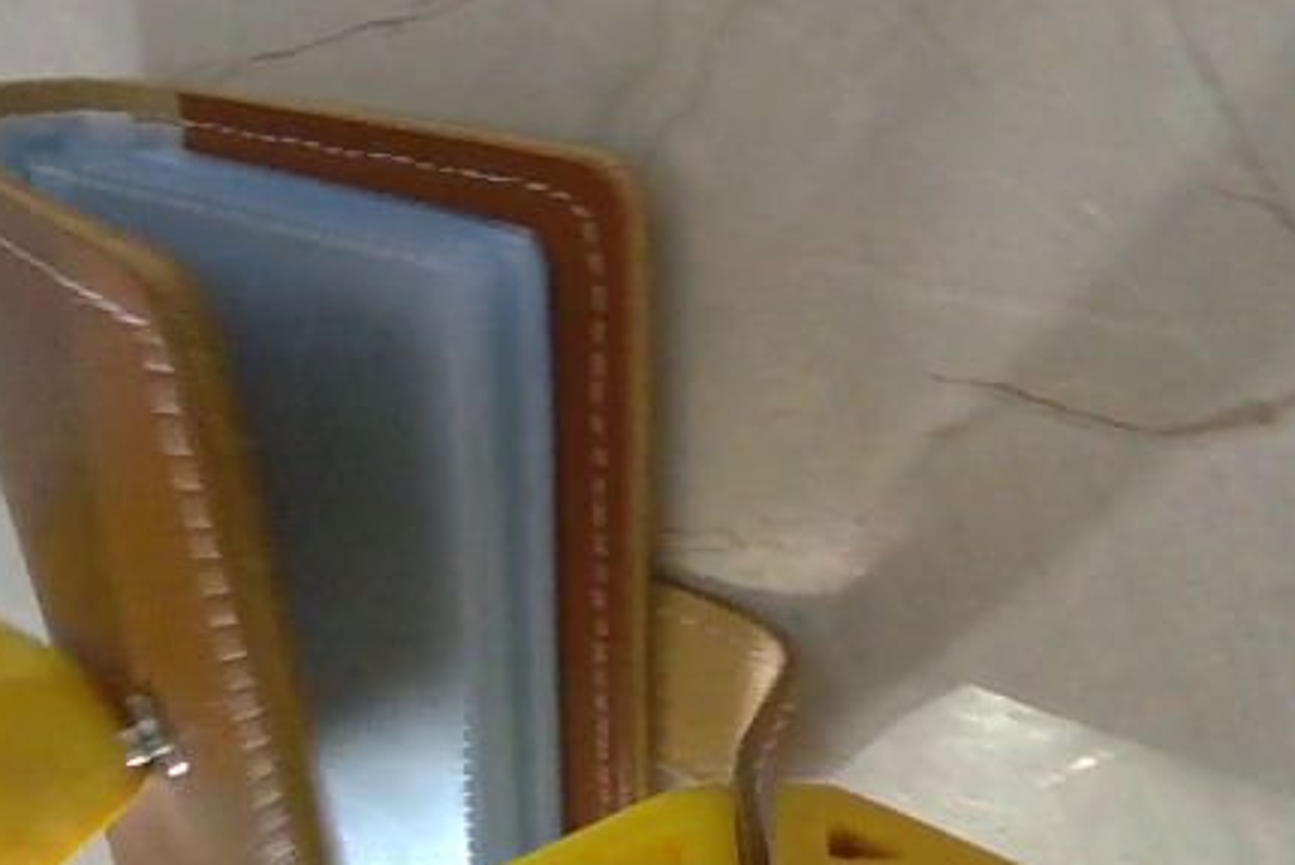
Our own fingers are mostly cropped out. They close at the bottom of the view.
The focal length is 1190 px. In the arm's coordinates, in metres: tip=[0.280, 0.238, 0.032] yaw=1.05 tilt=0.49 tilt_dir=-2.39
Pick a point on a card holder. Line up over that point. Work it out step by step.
Card holder: pixel (287, 348)
Going straight down, the gripper lands at: (861, 720)
Offset right in the picture ≈ -0.043 m
Offset up in the picture ≈ 0.037 m
Picture right, in the arm's axes = (cos(yaw), sin(yaw)) = (cos(1.05), sin(1.05)) = (0.498, 0.867)
Picture up, in the arm's axes = (-sin(yaw), cos(yaw)) = (-0.867, 0.498)
Move = offset right × picture right + offset up × picture up = -0.043 × (0.498, 0.867) + 0.037 × (-0.867, 0.498) = (-0.053, -0.019) m
Target = tip + move = (0.280, 0.238) + (-0.053, -0.019) = (0.227, 0.219) m
Length of the move = √((-0.053)² + (-0.019)²) = 0.056 m
Already lined up (within 0.02 m)? 0.056 ≥ 0.02, so no
